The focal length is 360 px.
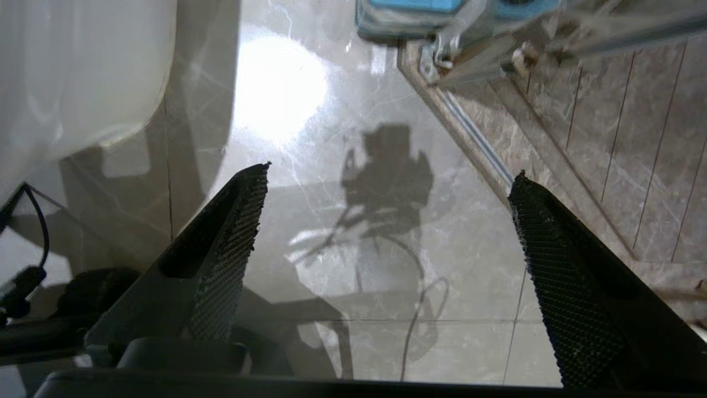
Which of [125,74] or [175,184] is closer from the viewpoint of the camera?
[125,74]

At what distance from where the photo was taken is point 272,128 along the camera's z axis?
0.538m

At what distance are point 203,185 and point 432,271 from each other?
15.85 inches

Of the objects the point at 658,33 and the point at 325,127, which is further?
the point at 325,127

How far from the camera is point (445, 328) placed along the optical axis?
63.3 centimetres

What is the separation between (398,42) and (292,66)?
0.160 meters

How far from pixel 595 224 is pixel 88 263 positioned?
86.6cm

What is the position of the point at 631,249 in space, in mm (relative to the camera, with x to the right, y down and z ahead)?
(495, 93, 624)

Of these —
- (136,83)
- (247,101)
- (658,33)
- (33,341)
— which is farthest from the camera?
(247,101)

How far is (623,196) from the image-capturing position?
60.2cm

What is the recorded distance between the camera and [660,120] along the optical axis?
57.3cm

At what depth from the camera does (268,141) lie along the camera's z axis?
54.2cm

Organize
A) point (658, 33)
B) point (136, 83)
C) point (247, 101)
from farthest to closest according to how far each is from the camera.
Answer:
point (247, 101) → point (136, 83) → point (658, 33)

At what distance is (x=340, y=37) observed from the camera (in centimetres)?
52.1

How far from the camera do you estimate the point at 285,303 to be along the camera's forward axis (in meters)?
0.600

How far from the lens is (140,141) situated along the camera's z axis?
1.738 ft

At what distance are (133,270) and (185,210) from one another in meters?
0.134

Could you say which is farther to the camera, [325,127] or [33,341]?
[325,127]

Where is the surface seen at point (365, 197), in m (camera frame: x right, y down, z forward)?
(0.018, -0.001, 0.575)

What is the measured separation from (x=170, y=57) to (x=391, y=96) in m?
0.324

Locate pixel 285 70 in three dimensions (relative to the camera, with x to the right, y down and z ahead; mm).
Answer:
(-102, -188, 523)

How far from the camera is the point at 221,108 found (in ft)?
1.725

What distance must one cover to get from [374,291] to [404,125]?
28.2 centimetres
